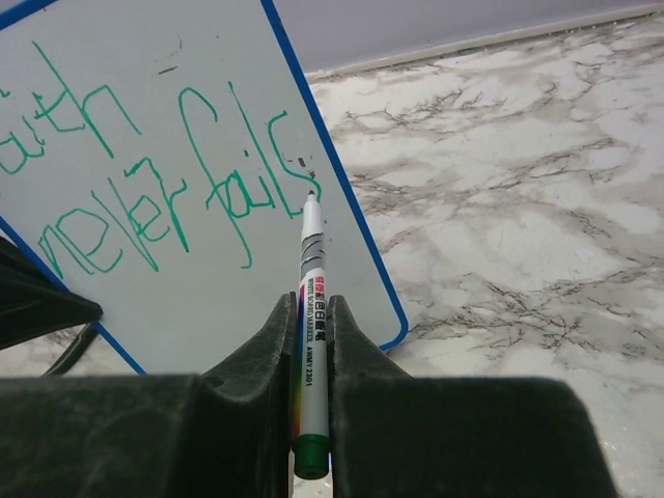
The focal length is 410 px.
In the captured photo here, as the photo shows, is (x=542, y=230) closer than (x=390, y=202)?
Yes

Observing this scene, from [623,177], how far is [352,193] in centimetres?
27.3

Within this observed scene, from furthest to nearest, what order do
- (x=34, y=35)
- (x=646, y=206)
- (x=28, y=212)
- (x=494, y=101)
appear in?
1. (x=494, y=101)
2. (x=646, y=206)
3. (x=28, y=212)
4. (x=34, y=35)

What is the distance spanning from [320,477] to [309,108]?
0.190 m

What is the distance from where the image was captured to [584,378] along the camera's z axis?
0.288m

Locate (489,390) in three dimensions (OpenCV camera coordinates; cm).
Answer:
(1.3, 1.2, 3.4)

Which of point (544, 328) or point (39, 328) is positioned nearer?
point (39, 328)

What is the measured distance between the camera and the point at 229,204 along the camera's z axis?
255 millimetres

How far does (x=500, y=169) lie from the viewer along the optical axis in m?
0.412

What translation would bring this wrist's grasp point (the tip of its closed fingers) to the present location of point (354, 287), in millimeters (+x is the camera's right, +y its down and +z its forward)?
(19, 6, 144)

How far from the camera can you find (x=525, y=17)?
0.523 metres

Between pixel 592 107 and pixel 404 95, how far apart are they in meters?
0.214

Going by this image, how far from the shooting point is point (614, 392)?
0.912 ft

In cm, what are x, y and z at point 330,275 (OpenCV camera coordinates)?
(-0.3, 1.6, 28.6)

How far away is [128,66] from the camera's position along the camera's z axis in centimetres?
21.2

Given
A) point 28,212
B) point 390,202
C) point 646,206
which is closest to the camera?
point 28,212

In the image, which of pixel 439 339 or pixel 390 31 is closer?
pixel 439 339

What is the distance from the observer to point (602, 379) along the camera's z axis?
285 millimetres

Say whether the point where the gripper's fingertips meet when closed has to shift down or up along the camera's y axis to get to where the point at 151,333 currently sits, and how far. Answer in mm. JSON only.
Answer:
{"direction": "down", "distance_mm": 41}

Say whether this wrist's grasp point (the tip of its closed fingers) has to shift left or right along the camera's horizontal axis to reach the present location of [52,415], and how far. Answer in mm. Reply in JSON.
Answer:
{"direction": "left", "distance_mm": 17}

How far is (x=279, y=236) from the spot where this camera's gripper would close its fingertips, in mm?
126

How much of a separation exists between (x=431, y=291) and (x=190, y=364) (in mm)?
211

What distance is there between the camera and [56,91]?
0.216 m

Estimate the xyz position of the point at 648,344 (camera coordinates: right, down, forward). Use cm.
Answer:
(22.4, 6.6, 28.7)

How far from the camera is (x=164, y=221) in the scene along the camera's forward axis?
0.844ft

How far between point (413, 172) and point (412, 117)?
9.2cm

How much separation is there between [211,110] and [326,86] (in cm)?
40.3
